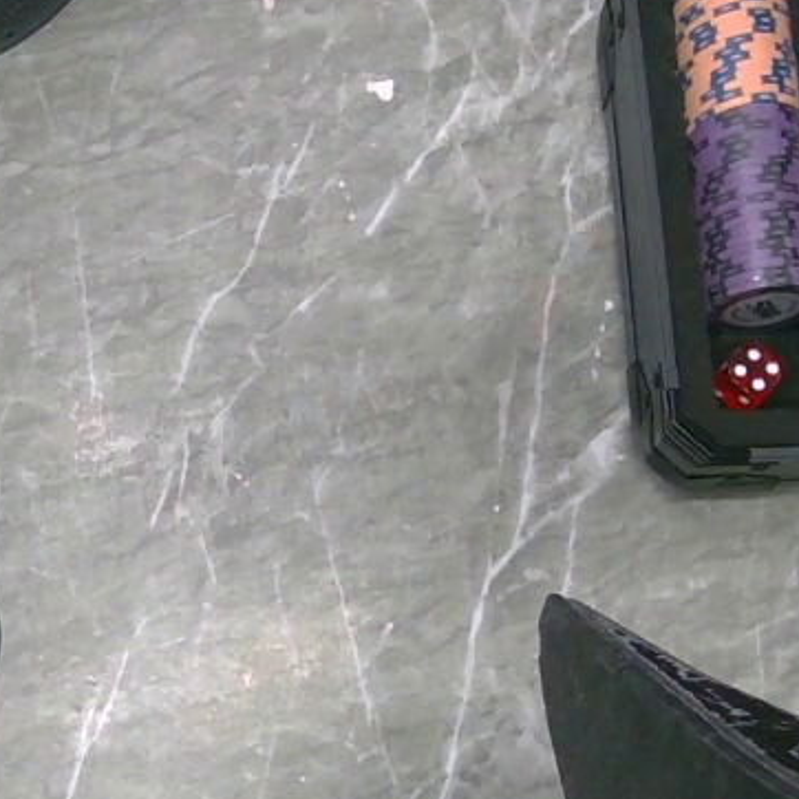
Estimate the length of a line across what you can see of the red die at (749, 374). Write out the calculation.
True span ~ 2.3 cm
Edge pixels: (721, 403), (771, 353)
Span in the image = sqrt((771 - 721)**2 + (403 - 353)**2) = 71 px
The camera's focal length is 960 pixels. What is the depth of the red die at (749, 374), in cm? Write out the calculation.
Depth = focal length * true span / span in the image = 960 * 2.3 / 71 = 31.1 cm
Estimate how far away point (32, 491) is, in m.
0.38
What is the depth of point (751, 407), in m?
0.33
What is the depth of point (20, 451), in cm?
38.8
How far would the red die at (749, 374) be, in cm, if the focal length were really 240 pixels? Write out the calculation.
Depth = focal length * true span / span in the image = 240 * 2.3 / 71 = 7.8 cm
